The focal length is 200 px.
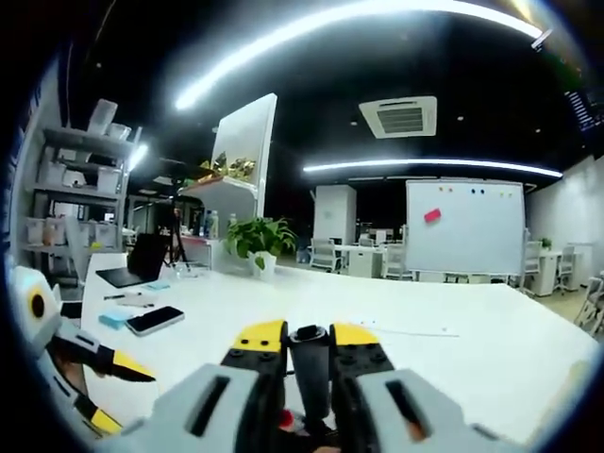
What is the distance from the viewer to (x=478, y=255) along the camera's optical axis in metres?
0.897

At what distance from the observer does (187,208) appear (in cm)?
542.8

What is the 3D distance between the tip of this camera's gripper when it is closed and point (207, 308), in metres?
0.523

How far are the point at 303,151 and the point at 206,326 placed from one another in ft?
12.413

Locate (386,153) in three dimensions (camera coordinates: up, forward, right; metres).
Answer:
(1.413, 3.476, 1.465)

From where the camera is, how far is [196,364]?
0.239 meters

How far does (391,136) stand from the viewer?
257.0cm

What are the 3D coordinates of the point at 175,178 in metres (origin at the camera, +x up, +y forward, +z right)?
(0.304, 1.033, -0.866)

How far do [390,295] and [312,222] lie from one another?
17.974 feet

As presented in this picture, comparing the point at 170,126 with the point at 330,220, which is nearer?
the point at 170,126

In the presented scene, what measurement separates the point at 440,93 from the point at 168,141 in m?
4.649

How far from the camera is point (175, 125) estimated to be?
2567mm

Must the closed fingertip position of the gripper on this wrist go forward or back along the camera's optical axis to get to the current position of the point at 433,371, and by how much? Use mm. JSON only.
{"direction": "forward", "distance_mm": 103}

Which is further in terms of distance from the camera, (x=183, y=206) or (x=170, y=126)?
(x=183, y=206)

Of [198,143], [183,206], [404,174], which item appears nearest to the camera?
[198,143]

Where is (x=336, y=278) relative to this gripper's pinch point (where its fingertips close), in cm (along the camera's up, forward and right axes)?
(-22.2, 89.7, 12.5)

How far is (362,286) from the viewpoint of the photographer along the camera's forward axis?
873mm

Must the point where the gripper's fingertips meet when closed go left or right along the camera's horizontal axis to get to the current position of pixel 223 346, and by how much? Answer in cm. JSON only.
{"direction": "left", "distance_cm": 18.7}

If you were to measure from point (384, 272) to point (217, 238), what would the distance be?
104.58 inches

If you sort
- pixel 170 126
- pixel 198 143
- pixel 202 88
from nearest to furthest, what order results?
pixel 202 88, pixel 170 126, pixel 198 143

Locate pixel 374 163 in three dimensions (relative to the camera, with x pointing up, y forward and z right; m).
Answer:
(1.282, 3.792, 1.298)

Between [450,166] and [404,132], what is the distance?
6.993ft

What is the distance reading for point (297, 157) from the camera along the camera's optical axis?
399.5cm

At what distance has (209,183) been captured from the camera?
1127 mm

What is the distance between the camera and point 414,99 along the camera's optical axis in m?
1.653

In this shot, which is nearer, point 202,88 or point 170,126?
point 202,88

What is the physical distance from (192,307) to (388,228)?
573.3cm
